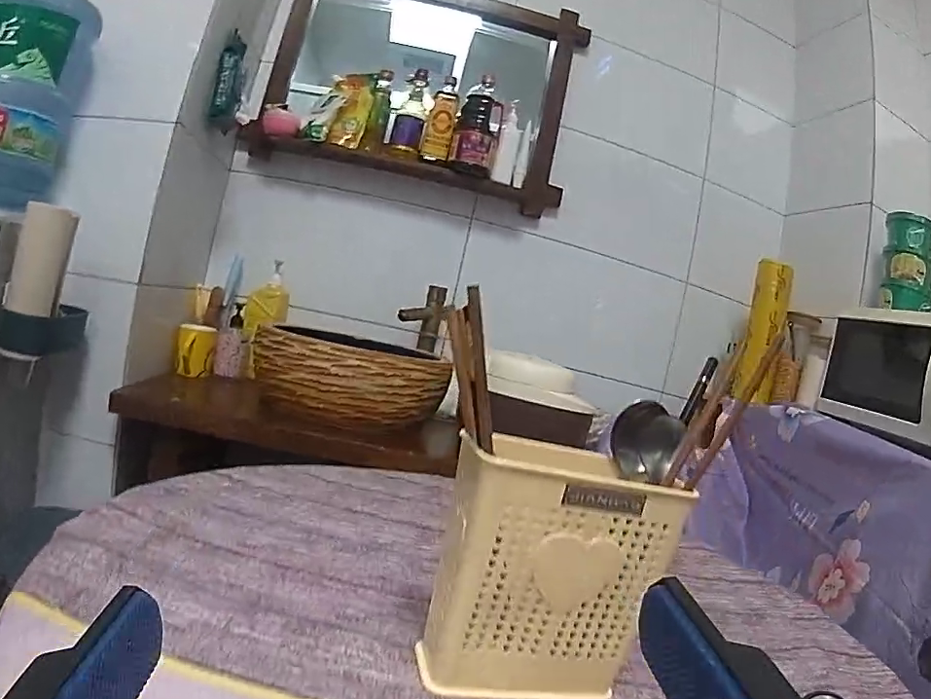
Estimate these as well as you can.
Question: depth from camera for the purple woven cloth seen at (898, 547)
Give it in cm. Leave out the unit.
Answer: 66.7

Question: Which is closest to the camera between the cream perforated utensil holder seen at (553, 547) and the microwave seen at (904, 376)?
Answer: cream perforated utensil holder

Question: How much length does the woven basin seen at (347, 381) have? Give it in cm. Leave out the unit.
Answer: 34.2

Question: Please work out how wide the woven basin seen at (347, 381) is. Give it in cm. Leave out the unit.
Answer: 14.9

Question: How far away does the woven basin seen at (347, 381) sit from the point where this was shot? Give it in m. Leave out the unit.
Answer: 0.979

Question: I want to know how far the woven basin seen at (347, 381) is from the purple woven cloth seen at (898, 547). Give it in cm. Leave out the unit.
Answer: 94.7

